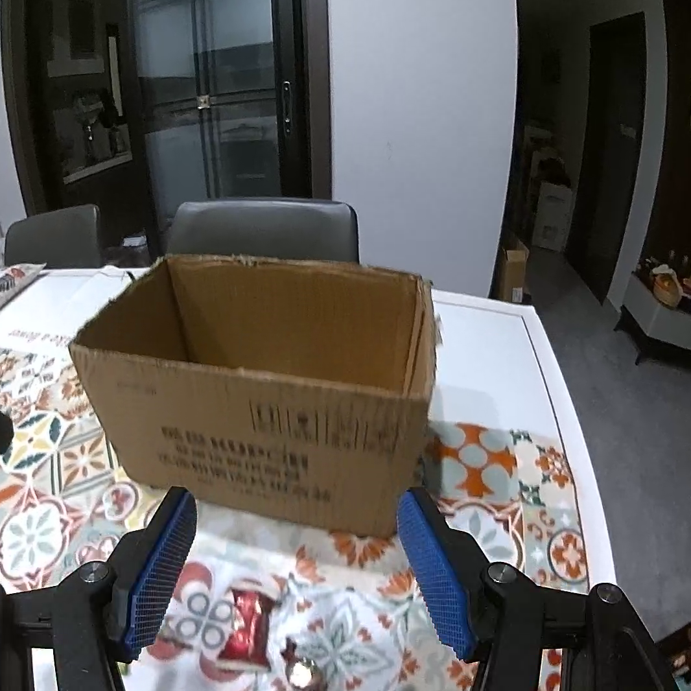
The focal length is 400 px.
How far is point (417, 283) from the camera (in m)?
0.29
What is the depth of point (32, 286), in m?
0.73
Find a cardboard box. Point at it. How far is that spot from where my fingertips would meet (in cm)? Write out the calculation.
Where the fingertips would meet: pixel (300, 495), depth ≈ 12.9 cm
Cardboard box: pixel (260, 385), depth ≈ 20.4 cm
Ahead = object depth - fingertip depth = 20.4 - 12.9 = 7.5 cm
Right of the fingertips ≈ -2.0 cm
Down from the fingertips ≈ -3.7 cm
Straight-line distance = √(ahead² + right² + down²) = √(7.5² + (-2.0)² + (-3.7)²) = 8.6 cm
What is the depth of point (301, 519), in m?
0.29
